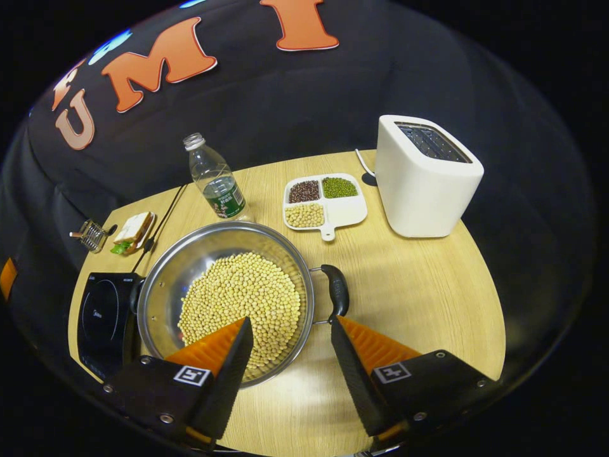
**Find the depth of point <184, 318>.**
0.261 meters

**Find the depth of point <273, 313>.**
0.259 meters

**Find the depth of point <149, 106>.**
0.351 meters

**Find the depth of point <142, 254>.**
0.371 meters

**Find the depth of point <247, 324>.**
0.127 meters

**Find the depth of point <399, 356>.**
0.077 meters

